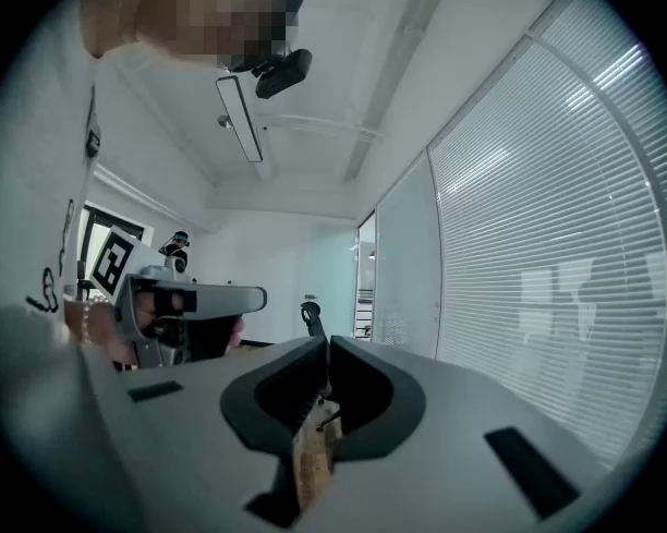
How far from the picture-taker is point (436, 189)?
102.8cm

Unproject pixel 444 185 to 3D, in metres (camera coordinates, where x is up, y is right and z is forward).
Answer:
(0.561, 0.783, 0.947)

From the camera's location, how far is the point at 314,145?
2.470 meters

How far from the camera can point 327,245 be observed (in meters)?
3.131

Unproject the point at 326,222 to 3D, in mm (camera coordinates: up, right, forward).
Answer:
(872, -142, 3184)

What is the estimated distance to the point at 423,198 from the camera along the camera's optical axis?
1.194 meters

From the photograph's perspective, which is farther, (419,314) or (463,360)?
(419,314)

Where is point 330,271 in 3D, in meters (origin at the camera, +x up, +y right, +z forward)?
(-0.103, -0.052, 3.079)

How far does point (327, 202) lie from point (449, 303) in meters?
2.963

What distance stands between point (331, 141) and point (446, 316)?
2.991 metres

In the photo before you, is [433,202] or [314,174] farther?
[314,174]

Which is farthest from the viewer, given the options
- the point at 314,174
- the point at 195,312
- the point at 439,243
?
the point at 314,174

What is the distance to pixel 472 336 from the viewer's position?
681 millimetres

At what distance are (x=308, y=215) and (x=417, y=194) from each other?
2.296m

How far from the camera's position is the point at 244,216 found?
9.840ft

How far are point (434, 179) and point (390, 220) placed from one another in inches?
30.72

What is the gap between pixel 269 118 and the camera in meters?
1.714

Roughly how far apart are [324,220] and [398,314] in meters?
2.330

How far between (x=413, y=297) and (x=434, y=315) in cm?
29.3

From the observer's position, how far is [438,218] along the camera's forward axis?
1.025 metres

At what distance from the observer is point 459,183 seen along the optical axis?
2.656 ft

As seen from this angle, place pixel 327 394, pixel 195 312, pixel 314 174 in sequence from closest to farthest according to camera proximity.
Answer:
pixel 195 312
pixel 327 394
pixel 314 174

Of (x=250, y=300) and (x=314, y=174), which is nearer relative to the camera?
(x=250, y=300)
